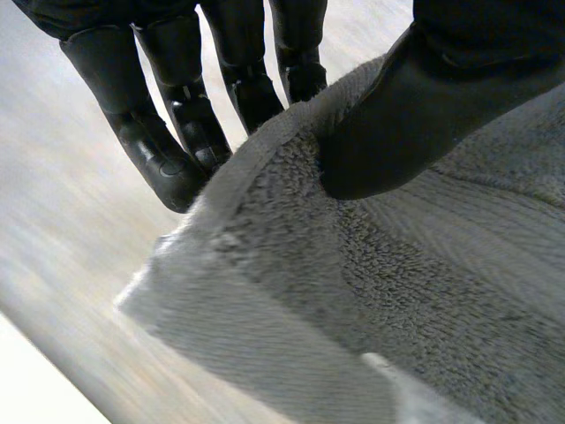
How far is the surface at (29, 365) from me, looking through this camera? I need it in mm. 580 mm
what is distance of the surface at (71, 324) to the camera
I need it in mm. 598 mm
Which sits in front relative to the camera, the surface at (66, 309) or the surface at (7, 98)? The surface at (66, 309)
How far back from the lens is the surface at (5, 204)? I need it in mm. 696 mm
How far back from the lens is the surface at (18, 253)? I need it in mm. 657 mm
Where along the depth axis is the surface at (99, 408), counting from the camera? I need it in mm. 550 mm
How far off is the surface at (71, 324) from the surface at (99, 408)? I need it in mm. 149 mm
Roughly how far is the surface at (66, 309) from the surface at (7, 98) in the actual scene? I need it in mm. 525 mm
